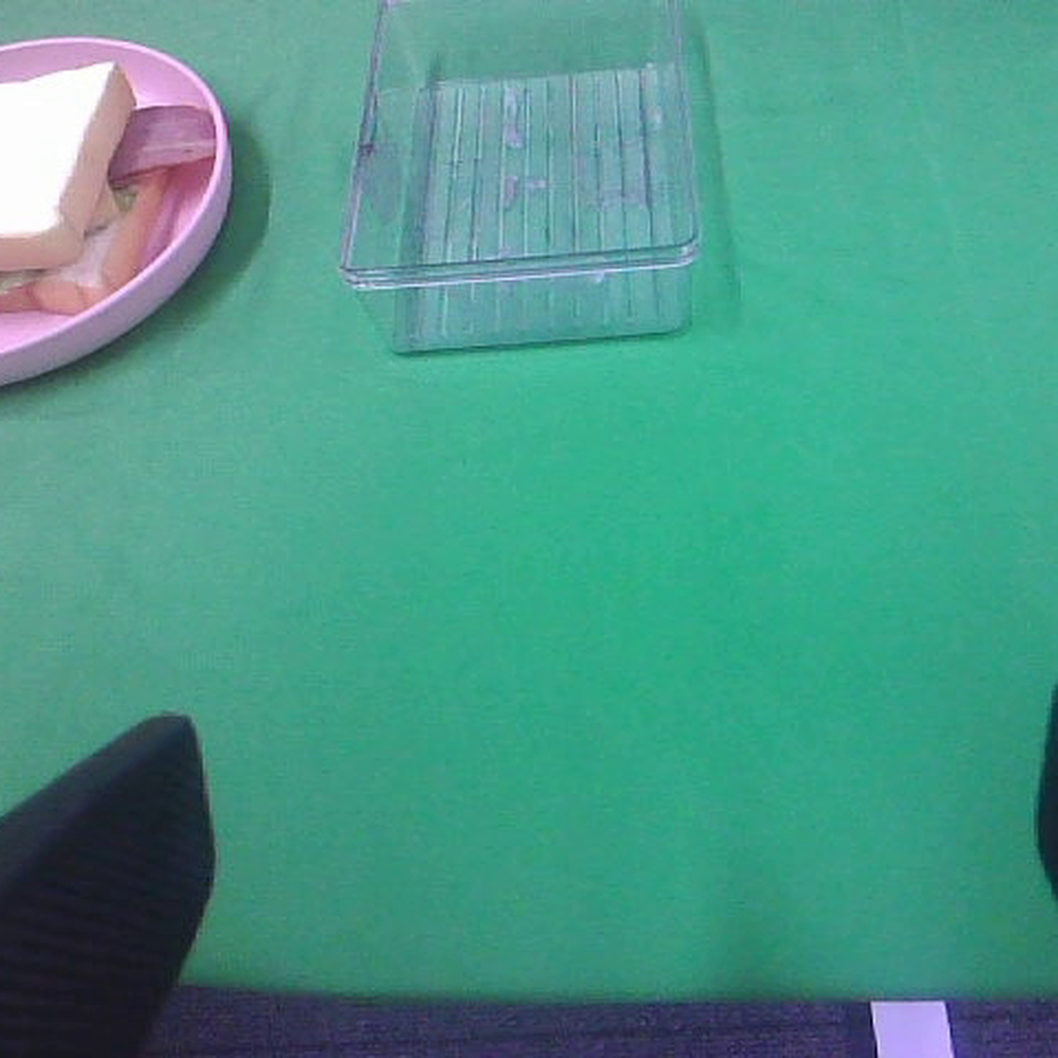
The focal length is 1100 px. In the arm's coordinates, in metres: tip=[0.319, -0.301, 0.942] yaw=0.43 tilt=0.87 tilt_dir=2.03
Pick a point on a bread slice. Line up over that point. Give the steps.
Bread slice: at (3, 164)
Spot straight below the gripper: (611, 973)
Error right in the image ≈ -0.242 m
Error up in the image ≈ 0.304 m
Image right, in the arm's axes = (cos(yaw), sin(yaw)) = (cos(0.43), sin(0.43)) = (0.909, 0.417)
Image up, in the arm's axes = (-sin(yaw), cos(yaw)) = (-0.417, 0.909)
Move = error right * image right + error up * image up = -0.242 * (0.909, 0.417) + 0.304 * (-0.417, 0.909) = (-0.347, 0.175) m
Target = tip + move = (0.319, -0.301) + (-0.347, 0.175) = (-0.028, -0.126) m
Length of the move = sqrt((-0.347)^2 + 0.175^2) = 0.389 m
Lined up before moving (within 0.02 m)? 0.389 >= 0.02, so no
